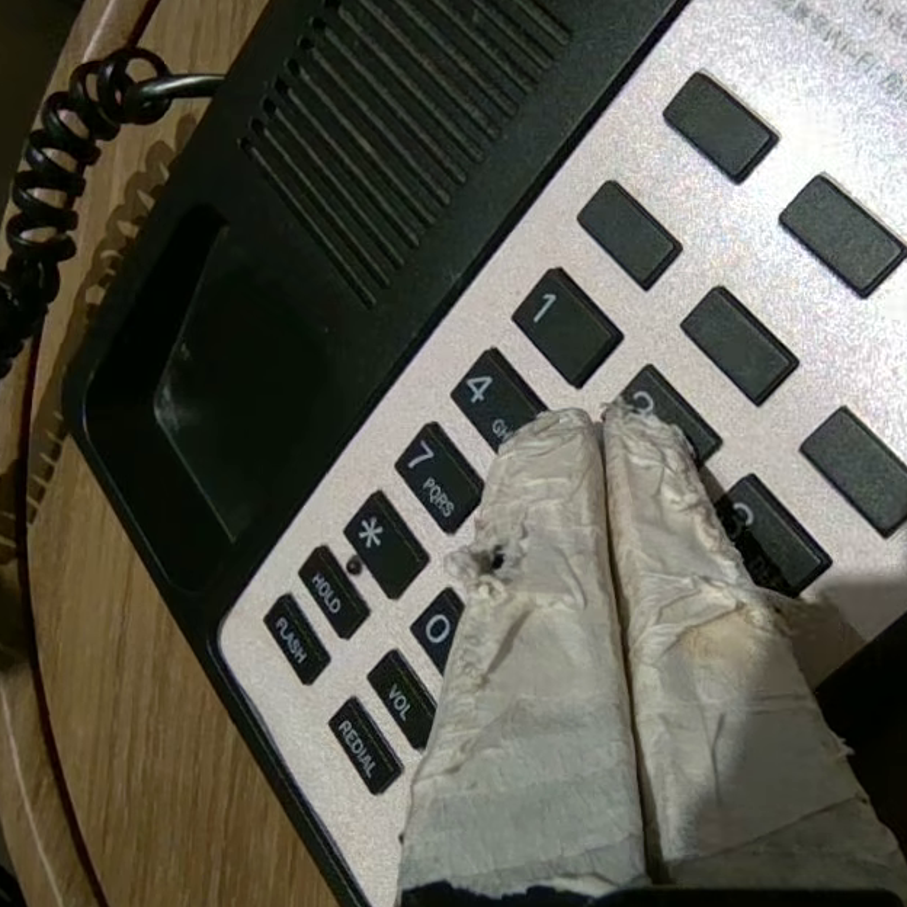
[request] Bucketing x into two bins where bin 0 is the right half, which does the black phone handset fall in, column 1 or column 0?
[reply] column 1
[request] Which has less clearance from the photo's bottom edge, the keypad or the black phone handset?
[reply] the keypad
[request] In a mirrored copy of this image, which would be further right, the black phone handset or the keypad?
[reply] the black phone handset
[request] Sweeping a ruler's edge bottom-to-top across the picture, which object does it meet first, the keypad or the black phone handset?
[reply] the keypad
[request] If a function returns true when its first argument is farther from the camera, does `check(the keypad, the black phone handset)` return true?
[reply] no
